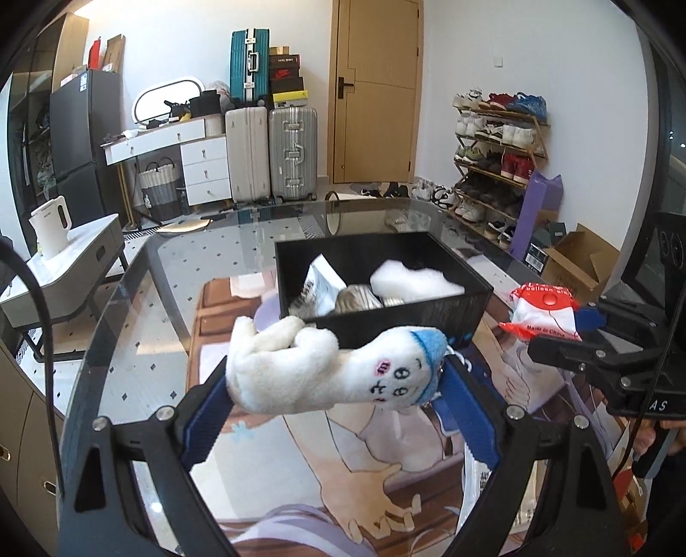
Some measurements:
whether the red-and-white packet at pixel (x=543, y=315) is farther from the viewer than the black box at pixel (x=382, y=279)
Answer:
Nope
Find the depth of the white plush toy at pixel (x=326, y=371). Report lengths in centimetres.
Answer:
9.4 centimetres
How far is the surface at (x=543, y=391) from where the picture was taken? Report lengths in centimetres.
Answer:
19.0 centimetres
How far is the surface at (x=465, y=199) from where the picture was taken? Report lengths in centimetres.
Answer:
180.5 centimetres
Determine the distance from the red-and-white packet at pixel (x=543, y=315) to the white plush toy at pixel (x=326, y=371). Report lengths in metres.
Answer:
0.140 metres
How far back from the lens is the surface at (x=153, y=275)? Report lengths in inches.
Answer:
13.5 inches
